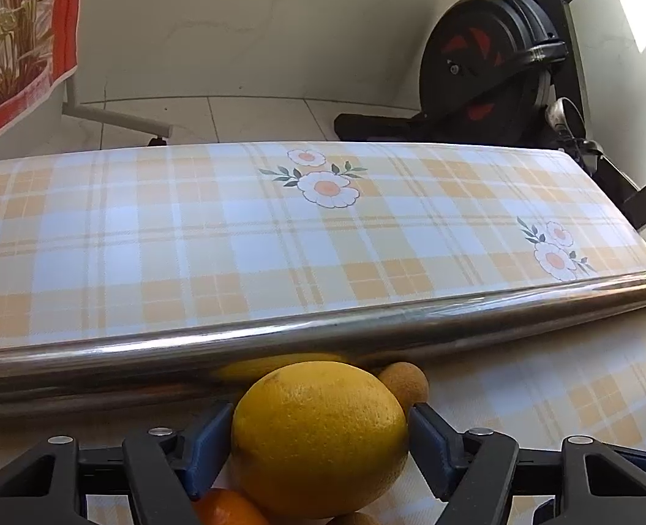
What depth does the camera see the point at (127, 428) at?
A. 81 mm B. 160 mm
B.
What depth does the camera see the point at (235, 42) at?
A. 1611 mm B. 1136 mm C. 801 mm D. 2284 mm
B.
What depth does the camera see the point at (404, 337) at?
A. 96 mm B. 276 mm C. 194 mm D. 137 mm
C.
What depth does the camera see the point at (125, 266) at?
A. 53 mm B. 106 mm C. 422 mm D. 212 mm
D.
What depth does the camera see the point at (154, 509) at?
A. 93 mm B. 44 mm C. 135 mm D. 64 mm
D.
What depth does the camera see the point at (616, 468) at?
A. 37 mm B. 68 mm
B.
